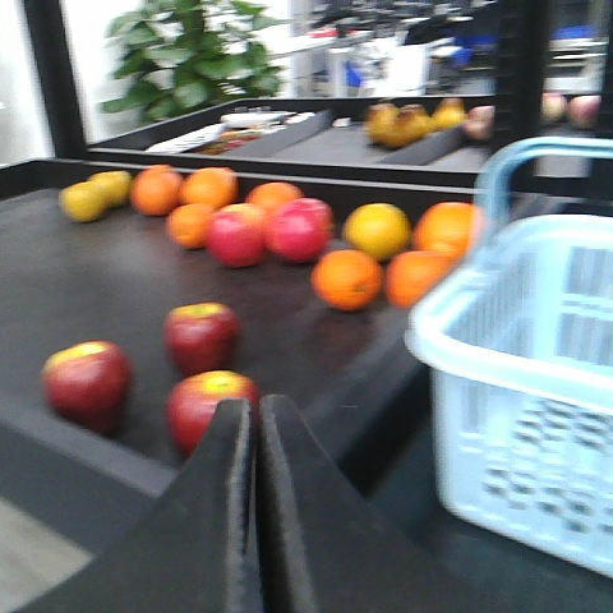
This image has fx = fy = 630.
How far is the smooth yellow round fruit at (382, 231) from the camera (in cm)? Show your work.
Actual span ≈ 8.7 cm
Opposite edges: (352, 213), (406, 245)
Apparent span = √((406 − 352)² + (245 − 213)²) = 63 px
Distance = focal length × actual span / apparent span = 630 × 8.7 / 63 = 87.0 cm
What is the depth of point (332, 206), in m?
1.096
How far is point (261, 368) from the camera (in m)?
0.670
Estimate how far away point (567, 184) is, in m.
0.947
